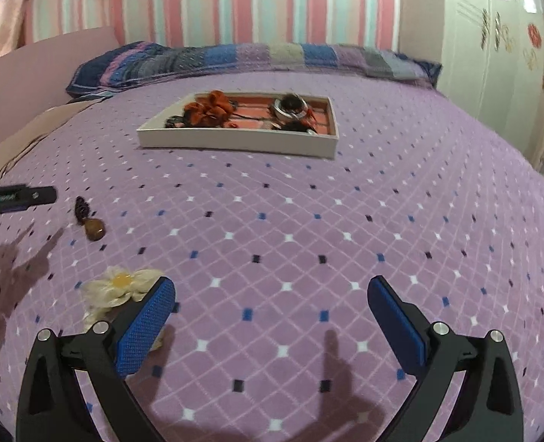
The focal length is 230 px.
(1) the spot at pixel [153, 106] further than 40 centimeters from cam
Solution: Yes
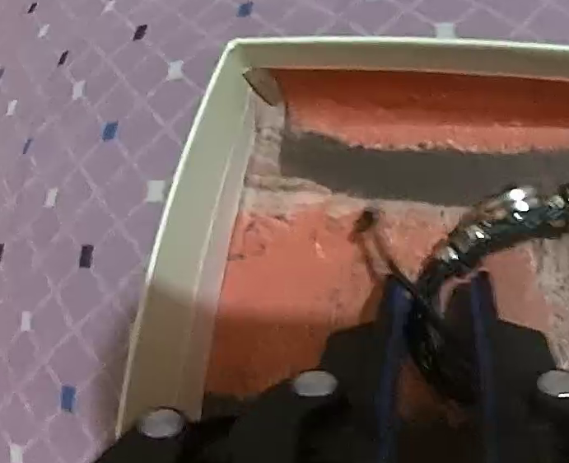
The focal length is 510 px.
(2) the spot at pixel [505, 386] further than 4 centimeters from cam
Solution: Yes
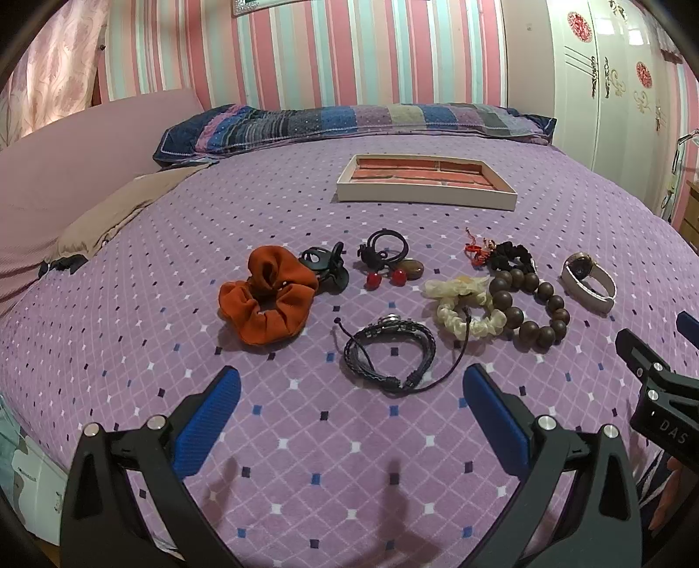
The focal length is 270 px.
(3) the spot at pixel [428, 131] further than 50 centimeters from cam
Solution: Yes
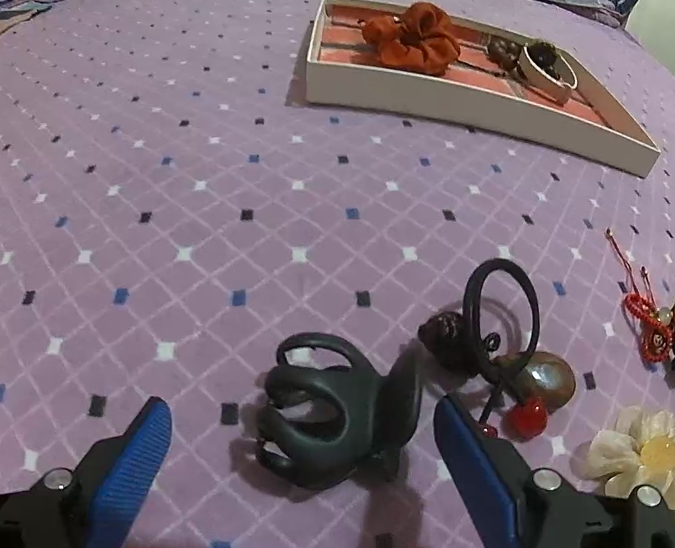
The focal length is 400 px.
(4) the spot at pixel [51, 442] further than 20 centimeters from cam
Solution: No
